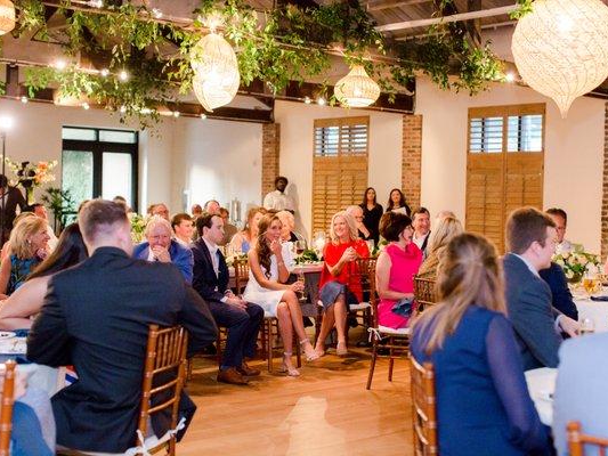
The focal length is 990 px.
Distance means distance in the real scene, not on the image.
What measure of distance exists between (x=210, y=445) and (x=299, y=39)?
14.6ft

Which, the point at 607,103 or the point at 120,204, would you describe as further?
the point at 607,103

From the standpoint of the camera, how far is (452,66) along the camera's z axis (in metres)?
10.6

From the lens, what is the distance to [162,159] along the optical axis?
68.6ft

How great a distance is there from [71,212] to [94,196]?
1379mm

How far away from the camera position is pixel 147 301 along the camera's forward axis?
3.66m

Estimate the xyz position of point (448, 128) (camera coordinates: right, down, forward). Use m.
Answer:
(2.15, -1.48, 14.72)

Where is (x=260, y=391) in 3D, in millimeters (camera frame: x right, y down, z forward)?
(-316, 1195, 7259)

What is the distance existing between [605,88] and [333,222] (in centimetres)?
513

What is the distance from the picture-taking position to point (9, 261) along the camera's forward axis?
6244 mm

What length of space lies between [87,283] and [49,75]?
7.55 meters

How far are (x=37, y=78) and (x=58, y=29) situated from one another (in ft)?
5.19

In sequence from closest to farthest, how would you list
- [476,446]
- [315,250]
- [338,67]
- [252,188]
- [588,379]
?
1. [588,379]
2. [476,446]
3. [315,250]
4. [338,67]
5. [252,188]

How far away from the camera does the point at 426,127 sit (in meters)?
15.1

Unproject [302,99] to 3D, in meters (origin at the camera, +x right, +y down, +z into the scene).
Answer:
(-0.02, -1.80, 13.95)

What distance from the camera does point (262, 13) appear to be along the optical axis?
32.0ft

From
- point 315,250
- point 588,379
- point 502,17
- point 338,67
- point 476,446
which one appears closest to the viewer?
point 588,379

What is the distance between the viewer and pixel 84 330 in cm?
358

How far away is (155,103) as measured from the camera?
39.5 ft

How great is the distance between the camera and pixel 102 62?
37.0ft

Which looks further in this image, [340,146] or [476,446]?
[340,146]

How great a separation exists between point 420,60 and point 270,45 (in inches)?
87.4

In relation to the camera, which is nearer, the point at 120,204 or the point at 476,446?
the point at 476,446
